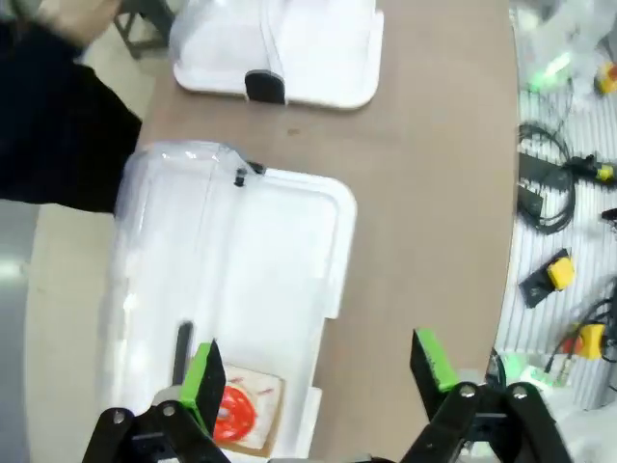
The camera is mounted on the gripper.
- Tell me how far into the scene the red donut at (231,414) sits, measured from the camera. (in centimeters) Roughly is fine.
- 42 cm
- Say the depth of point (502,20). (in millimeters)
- 495 mm
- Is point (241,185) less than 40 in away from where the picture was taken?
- yes
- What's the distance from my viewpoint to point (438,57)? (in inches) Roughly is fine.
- 19 in
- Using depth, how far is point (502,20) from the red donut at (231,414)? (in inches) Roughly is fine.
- 31 in
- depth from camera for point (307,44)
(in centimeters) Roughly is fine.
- 48 cm
